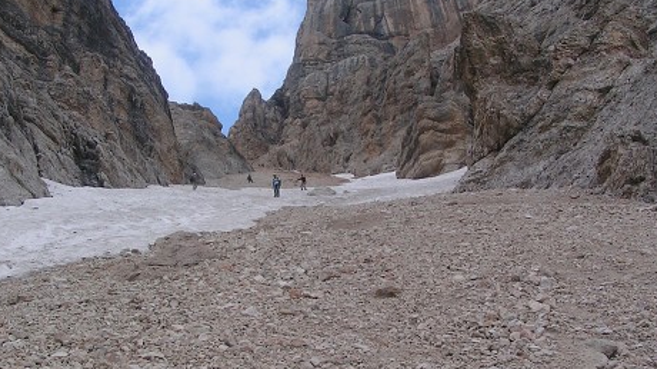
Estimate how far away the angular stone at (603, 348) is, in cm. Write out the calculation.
Edges: (592, 339), (617, 355)
Real size ≈ 32.0 cm
Size in pixels = √((617 − 592)² + (355 − 339)²) = 30 px
Focal length ≈ 600 px
Distance from the camera = focal length × real size / size in pixels = 600 × 32.0 / 30 = 640.0 cm
